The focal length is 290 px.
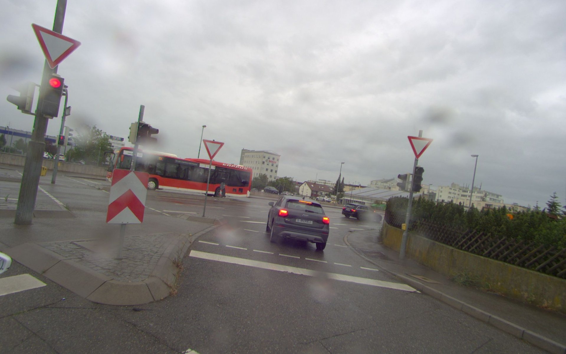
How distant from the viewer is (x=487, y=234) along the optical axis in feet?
23.7

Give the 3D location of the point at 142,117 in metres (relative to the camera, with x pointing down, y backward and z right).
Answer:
(-1.85, -8.29, -4.04)

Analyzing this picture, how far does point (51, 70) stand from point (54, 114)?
3.00ft

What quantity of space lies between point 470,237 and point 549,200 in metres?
34.9

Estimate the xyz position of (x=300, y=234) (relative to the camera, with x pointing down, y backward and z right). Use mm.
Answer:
(1412, -8578, 488)

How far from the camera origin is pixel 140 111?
8.23 metres

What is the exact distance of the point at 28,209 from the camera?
6070 mm

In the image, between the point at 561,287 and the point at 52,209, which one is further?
the point at 52,209

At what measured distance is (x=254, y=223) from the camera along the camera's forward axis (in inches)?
538

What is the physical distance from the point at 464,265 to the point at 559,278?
1954 millimetres

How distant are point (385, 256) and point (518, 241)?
6.04 m

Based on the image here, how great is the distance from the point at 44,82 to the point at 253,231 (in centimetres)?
707

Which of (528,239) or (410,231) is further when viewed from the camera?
(410,231)

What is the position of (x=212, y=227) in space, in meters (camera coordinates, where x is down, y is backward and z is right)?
(1.38, -9.81, -2.40)

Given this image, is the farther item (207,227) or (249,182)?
(249,182)

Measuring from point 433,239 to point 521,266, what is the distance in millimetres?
3046

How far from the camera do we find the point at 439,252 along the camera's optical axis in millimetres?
8499

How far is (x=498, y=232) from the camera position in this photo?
23.0 ft

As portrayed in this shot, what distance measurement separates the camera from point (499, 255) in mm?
7064

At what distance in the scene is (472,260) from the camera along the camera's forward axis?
288 inches

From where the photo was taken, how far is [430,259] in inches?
353

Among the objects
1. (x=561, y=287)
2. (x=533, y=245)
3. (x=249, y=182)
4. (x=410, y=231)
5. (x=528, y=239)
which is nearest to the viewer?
(x=561, y=287)

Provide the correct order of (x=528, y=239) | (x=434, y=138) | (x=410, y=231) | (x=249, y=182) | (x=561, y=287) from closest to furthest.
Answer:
(x=561, y=287), (x=528, y=239), (x=434, y=138), (x=410, y=231), (x=249, y=182)
